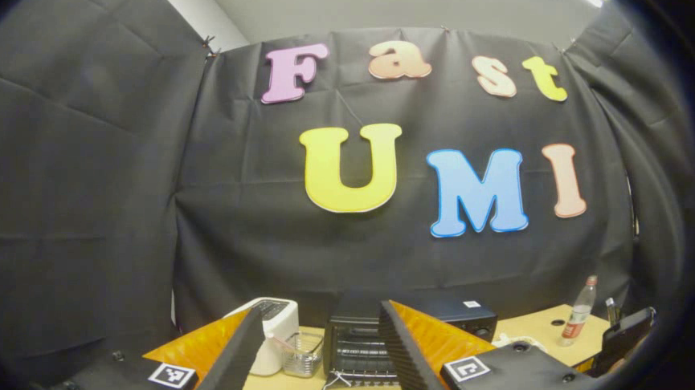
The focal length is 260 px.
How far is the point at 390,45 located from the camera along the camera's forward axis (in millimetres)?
985

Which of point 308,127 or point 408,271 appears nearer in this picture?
point 408,271

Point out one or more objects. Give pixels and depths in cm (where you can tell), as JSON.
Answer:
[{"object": "white appliance", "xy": [274, 327], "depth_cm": 47.2}, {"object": "black electric oven", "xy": [361, 336], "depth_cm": 60.6}, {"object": "clear container", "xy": [304, 357]}]

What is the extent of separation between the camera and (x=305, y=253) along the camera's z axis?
0.814 meters

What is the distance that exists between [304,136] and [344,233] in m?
0.415

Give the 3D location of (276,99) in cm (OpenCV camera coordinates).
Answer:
(-28.7, -46.1, 98.1)

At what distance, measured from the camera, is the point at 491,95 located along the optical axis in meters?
0.852

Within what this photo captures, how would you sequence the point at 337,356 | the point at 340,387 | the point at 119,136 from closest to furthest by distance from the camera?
the point at 340,387, the point at 337,356, the point at 119,136

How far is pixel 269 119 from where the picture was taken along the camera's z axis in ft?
3.106

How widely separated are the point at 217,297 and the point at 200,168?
0.585m

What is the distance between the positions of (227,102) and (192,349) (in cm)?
117.2

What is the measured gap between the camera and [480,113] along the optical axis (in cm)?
84.0

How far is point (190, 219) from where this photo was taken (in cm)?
86.4

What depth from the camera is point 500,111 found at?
83.2 cm

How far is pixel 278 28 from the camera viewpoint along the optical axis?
2186mm

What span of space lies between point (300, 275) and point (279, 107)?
733 millimetres

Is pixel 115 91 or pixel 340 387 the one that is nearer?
pixel 340 387

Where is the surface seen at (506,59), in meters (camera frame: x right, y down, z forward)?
(0.788, -0.712, 0.882)
